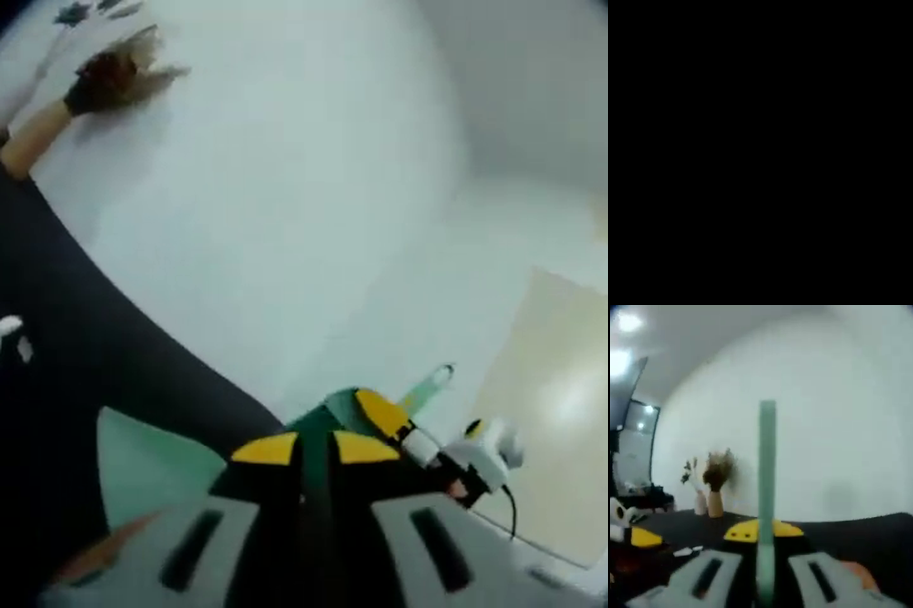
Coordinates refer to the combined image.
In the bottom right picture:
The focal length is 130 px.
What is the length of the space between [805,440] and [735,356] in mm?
1010

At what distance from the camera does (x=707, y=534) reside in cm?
40.0

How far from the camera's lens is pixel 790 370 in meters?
0.639

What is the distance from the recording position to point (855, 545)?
231mm

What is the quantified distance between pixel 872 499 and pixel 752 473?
1.957ft

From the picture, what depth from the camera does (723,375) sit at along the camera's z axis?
95.8 cm

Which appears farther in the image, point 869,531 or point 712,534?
point 712,534

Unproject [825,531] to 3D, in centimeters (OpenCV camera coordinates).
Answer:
(22.7, 26.9, 38.1)

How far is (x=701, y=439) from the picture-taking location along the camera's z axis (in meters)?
0.967

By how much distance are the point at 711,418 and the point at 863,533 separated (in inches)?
43.33

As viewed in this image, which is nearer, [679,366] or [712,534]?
[712,534]

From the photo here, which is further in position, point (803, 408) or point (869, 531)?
point (803, 408)

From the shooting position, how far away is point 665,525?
15.87 inches

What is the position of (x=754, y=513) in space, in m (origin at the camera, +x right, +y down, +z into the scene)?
(-0.040, 0.302, 0.657)

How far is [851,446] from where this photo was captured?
0.456 metres

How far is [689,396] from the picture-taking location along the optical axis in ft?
4.108

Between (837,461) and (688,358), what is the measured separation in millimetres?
1956

